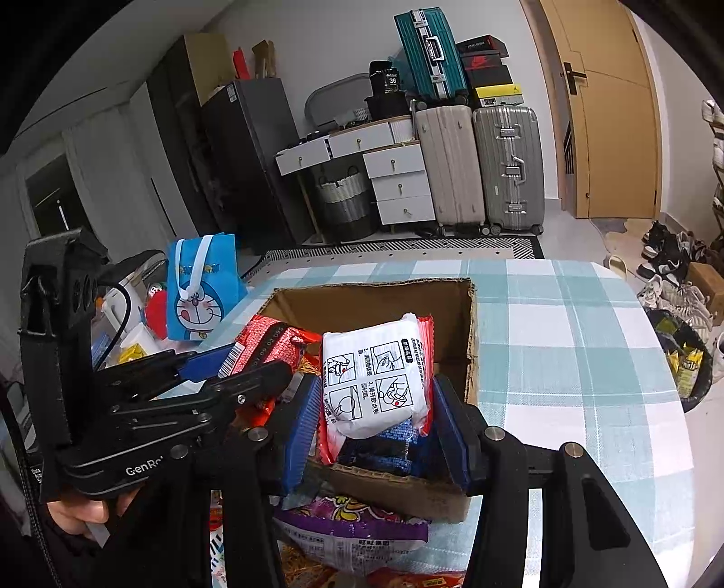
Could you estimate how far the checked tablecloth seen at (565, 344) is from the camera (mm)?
The checked tablecloth seen at (565, 344) sits about 279 mm away.
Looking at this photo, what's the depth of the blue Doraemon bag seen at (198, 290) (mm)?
The camera is 594 mm from the blue Doraemon bag seen at (198, 290).
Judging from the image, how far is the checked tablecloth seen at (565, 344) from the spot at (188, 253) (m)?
It comes to 0.789 m.
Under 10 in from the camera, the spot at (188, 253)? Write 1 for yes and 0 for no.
0
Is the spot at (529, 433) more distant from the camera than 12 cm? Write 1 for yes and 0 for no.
1
